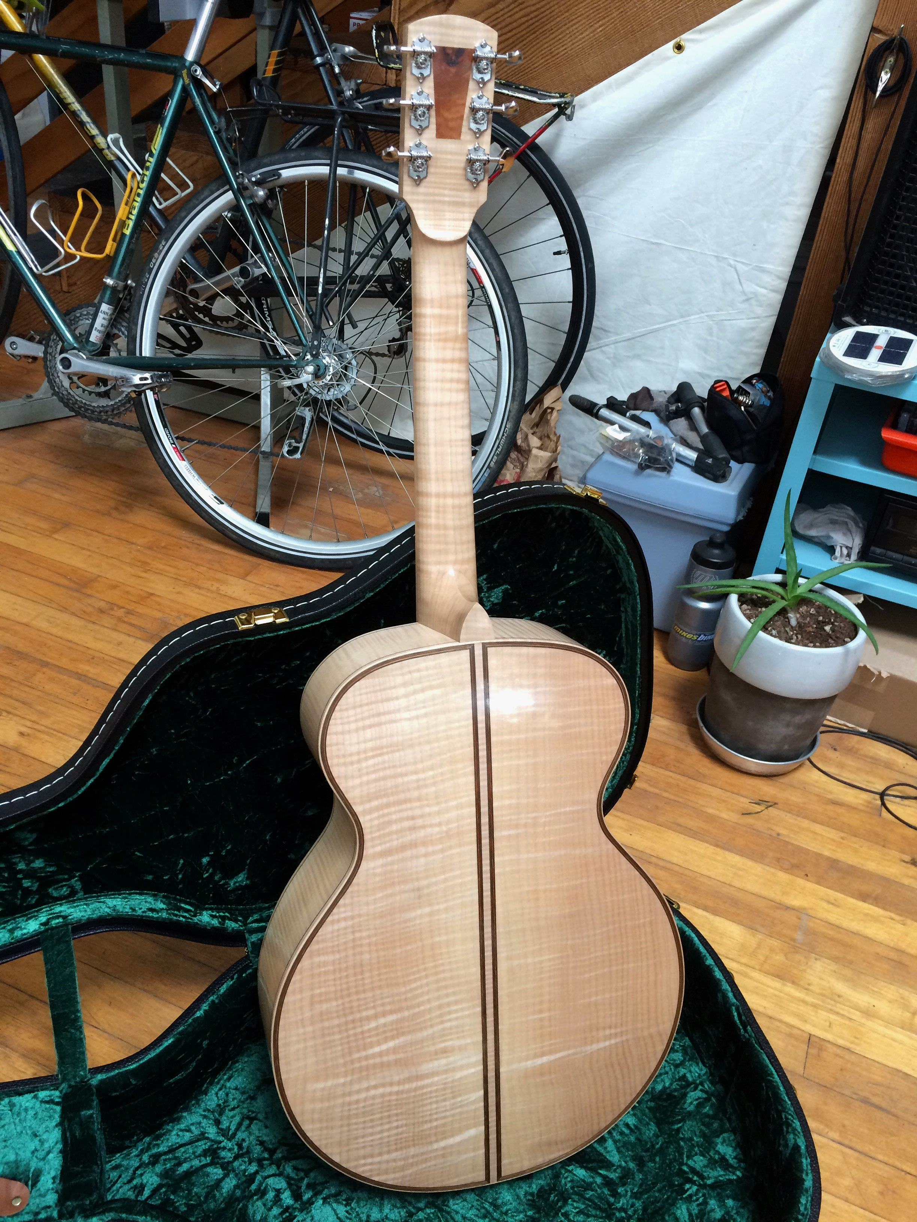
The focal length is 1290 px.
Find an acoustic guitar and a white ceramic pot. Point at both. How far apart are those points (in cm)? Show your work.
Acoustic guitar: at (463, 802), depth ≈ 117.8 cm
White ceramic pot: at (786, 656), depth ≈ 170.6 cm
Gap in the image plane ≈ 44.5 cm
Depth gap = 170.6 - 117.8 = 52.8 cm
Distance = √(gap in the image plane² + depth gap²) = √(44.5² + 52.8²) = 69.1 cm
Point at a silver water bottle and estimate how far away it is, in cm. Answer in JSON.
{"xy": [699, 604], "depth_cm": 194.2}
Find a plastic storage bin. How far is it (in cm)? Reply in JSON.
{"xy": [670, 516], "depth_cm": 198.3}
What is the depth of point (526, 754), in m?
1.192
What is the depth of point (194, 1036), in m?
1.307
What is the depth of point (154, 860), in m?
1.342
